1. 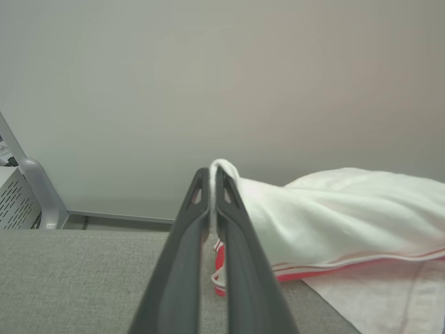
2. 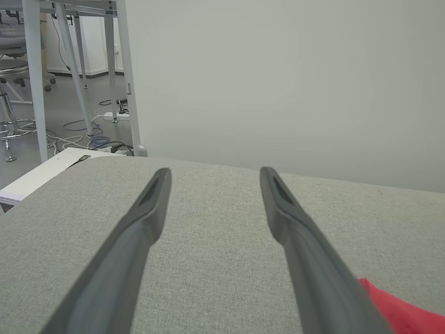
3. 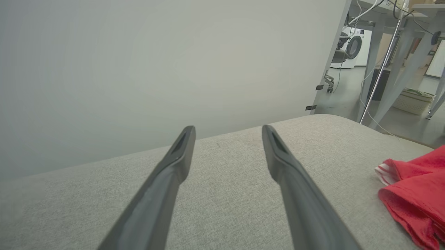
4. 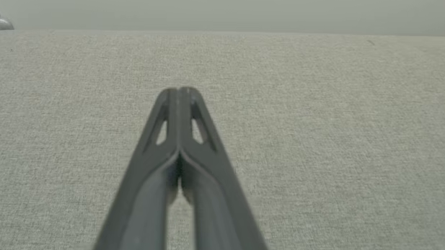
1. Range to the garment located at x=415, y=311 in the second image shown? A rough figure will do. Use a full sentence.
The camera sees the garment located at x=415, y=311 in the second image shown at a depth of 23 centimetres.
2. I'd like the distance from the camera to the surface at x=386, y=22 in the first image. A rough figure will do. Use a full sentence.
Measured from the camera, the surface at x=386, y=22 in the first image is 25 centimetres away.
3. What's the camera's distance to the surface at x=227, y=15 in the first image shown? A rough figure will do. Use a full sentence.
The range from the camera to the surface at x=227, y=15 in the first image shown is 25 centimetres.
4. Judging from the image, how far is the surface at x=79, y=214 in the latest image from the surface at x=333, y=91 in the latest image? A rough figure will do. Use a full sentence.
Going straight from the surface at x=79, y=214 in the latest image to the surface at x=333, y=91 in the latest image covers 26 centimetres.
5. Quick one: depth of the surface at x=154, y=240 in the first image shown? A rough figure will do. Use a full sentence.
The surface at x=154, y=240 in the first image shown appears at a camera distance of 23 centimetres.
